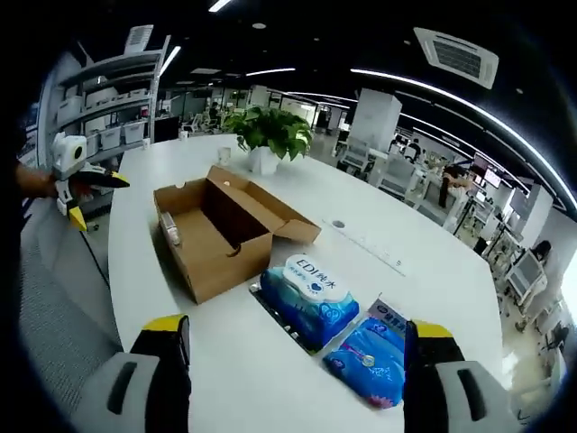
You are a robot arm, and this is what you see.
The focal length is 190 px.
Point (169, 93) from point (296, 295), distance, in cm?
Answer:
743.5 centimeters
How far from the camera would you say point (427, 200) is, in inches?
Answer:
70.7 inches
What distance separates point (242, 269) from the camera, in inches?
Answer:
11.8 inches
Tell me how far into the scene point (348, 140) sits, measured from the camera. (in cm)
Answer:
330.3 centimeters
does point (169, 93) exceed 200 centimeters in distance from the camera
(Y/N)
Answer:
Y
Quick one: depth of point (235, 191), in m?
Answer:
0.510 meters
